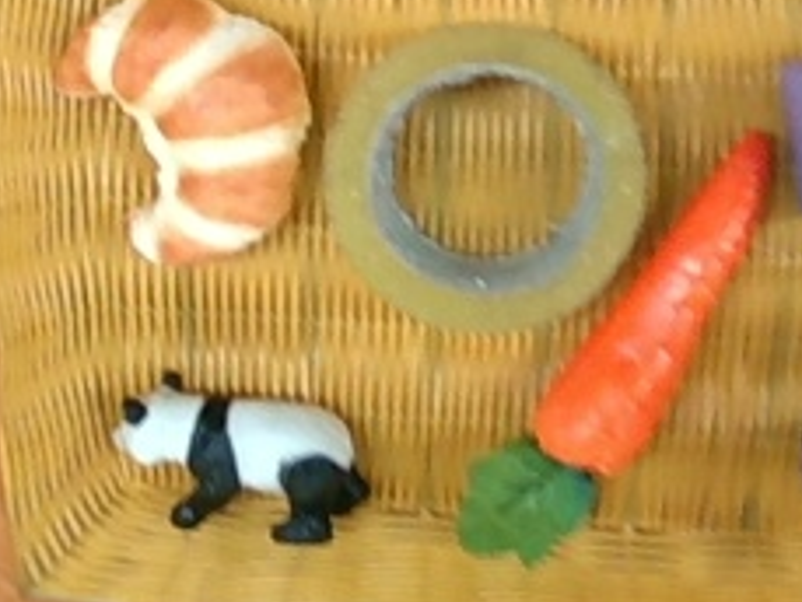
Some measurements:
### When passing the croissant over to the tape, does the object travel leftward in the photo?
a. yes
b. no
b

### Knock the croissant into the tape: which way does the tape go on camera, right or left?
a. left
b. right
b

